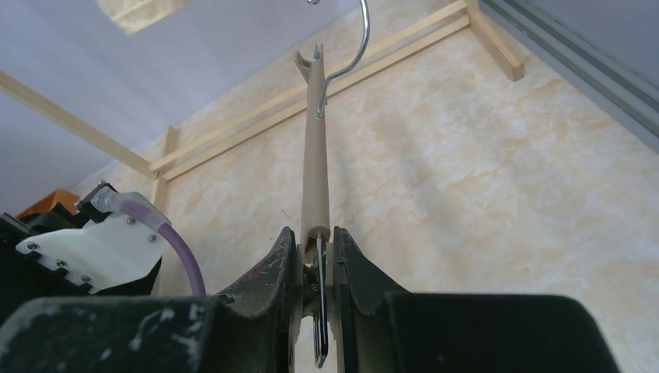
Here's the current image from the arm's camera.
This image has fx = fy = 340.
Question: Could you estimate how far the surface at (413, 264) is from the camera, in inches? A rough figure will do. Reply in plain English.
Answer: Close to 14 inches.

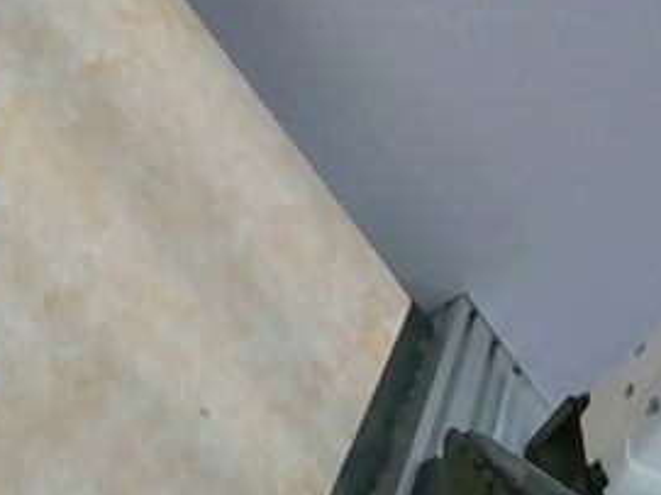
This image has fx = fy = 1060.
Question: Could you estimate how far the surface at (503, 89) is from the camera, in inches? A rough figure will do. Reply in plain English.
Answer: Close to 31 inches.

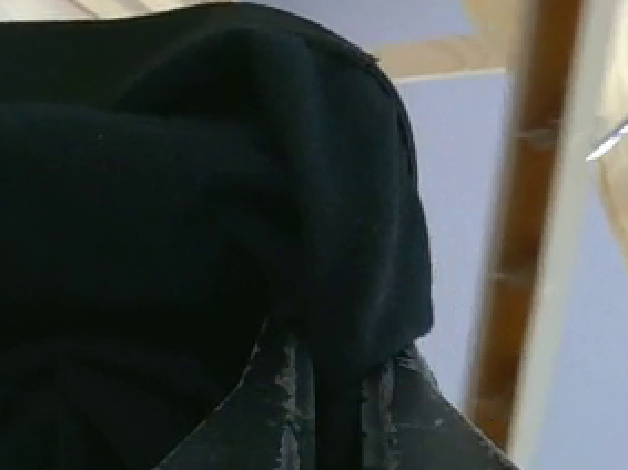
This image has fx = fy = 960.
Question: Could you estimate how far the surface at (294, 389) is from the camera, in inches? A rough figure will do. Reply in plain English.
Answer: Close to 4 inches.

